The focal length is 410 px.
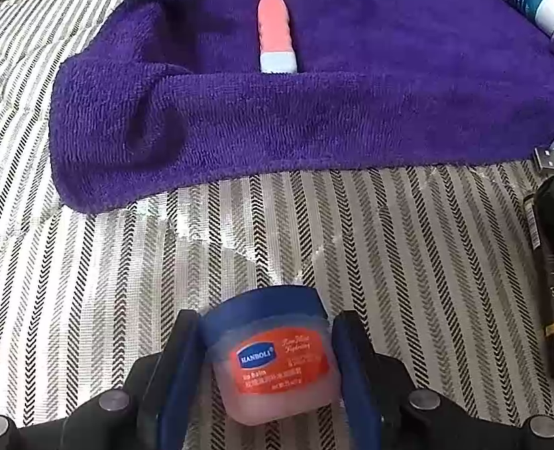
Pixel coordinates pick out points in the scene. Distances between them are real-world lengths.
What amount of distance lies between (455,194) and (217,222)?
0.096 meters

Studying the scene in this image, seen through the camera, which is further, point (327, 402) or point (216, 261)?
point (216, 261)

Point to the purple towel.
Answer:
(375, 72)

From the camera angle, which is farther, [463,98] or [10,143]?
[10,143]

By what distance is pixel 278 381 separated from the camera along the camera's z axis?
10.1 cm

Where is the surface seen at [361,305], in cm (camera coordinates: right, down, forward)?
(2.8, 2.6, 13.2)

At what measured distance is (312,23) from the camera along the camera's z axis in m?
0.211

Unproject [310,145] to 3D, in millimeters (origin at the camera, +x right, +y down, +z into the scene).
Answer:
(12, -30, 151)

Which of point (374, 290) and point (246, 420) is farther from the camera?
point (374, 290)

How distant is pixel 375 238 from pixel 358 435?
0.078 m

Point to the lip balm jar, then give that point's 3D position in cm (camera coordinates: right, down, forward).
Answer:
(271,359), at (-0.1, 3.5, 10.3)

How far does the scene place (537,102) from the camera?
14.2cm

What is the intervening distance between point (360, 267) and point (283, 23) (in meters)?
0.129

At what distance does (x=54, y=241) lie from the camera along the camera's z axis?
14.0cm

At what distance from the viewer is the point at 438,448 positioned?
63 millimetres

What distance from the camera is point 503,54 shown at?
0.211m

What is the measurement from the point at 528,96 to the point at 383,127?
0.217 ft

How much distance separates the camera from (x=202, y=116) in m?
0.137

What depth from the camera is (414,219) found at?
0.493 feet
